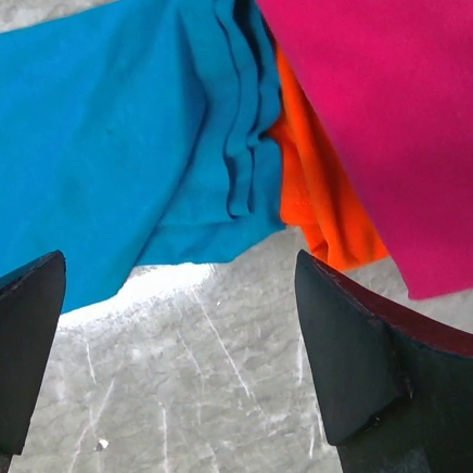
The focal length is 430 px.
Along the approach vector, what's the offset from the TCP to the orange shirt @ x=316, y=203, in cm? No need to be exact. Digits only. 6
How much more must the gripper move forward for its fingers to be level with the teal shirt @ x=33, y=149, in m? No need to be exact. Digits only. 0.11
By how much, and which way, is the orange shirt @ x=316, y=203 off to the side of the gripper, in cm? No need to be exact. right: 7
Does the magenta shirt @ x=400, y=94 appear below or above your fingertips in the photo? Above.
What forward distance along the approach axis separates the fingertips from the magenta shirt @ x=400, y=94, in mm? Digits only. 57
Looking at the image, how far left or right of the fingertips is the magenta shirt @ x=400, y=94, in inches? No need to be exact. right: 3
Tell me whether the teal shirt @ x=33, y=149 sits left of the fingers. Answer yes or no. Yes.
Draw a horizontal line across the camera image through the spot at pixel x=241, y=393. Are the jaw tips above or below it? Above.
